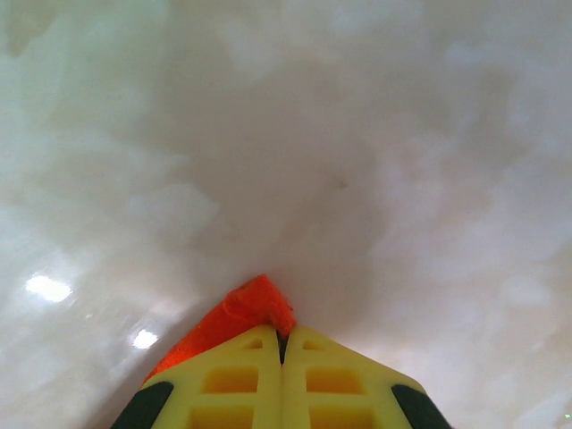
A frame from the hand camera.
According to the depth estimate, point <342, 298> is 92 millimetres from the camera.
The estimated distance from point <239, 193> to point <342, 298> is 38 millimetres.
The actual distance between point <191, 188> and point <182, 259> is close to 18 millimetres.
